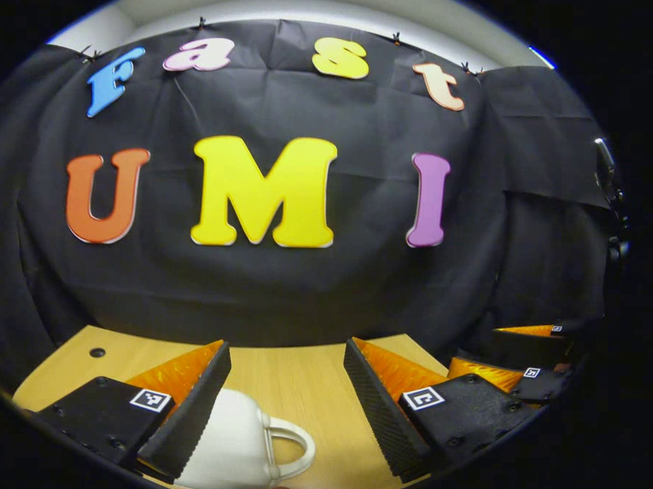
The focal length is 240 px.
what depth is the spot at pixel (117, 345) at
Roughly 36.9 centimeters from the viewpoint.

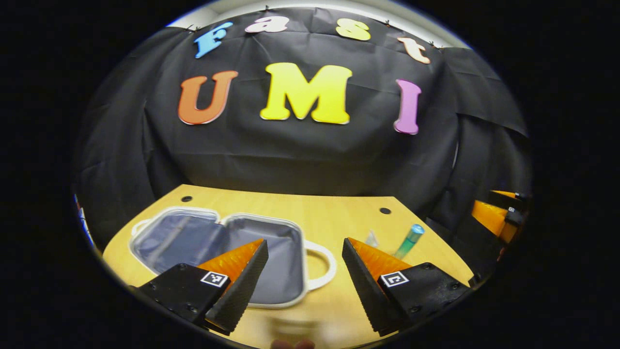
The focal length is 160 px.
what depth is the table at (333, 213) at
Roughly 52.9 centimeters from the viewpoint.

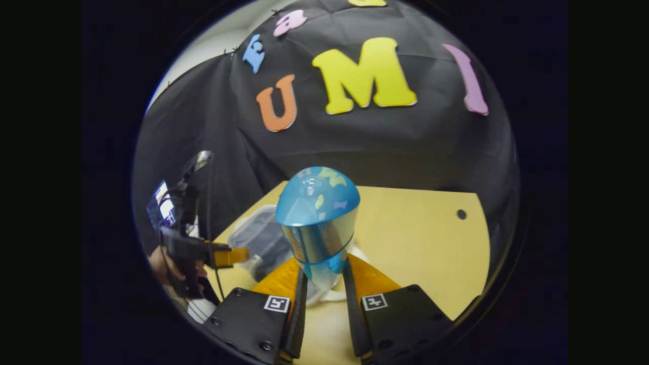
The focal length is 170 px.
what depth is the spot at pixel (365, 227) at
Roughly 52.3 centimeters from the viewpoint.

